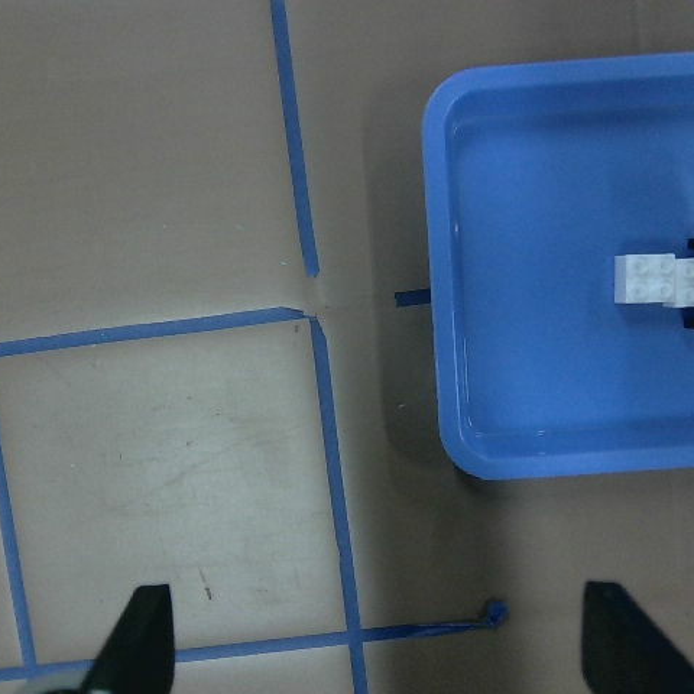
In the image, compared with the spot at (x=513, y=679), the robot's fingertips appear higher.
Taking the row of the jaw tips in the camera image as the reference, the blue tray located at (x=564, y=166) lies above it.
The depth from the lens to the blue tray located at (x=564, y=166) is 456 millimetres.
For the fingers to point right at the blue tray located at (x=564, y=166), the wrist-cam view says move up.
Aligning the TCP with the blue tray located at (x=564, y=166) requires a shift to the right.
